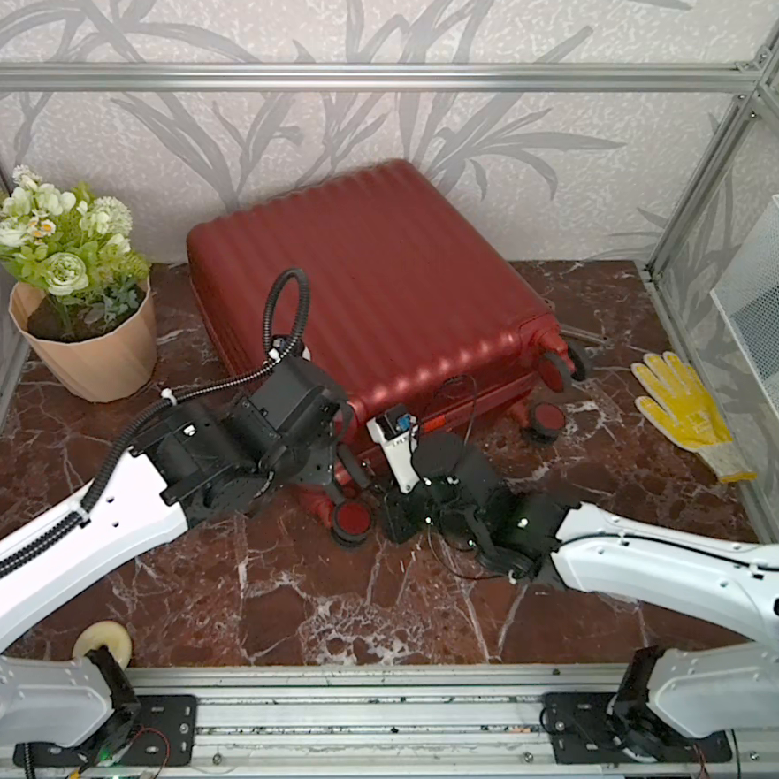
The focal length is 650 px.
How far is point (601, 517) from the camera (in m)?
0.577
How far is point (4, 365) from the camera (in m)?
1.149
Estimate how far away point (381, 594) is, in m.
0.854
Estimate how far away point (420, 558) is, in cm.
88.2
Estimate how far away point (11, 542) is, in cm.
43.6
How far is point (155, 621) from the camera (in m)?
0.832
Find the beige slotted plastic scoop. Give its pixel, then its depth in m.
(580, 306), 1.178 m
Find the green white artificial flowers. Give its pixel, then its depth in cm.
(91, 274), 86.2 cm
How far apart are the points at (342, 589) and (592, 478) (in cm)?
40.9
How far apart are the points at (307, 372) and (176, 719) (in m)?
0.505
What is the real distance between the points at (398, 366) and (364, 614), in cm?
32.8
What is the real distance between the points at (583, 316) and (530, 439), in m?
0.300
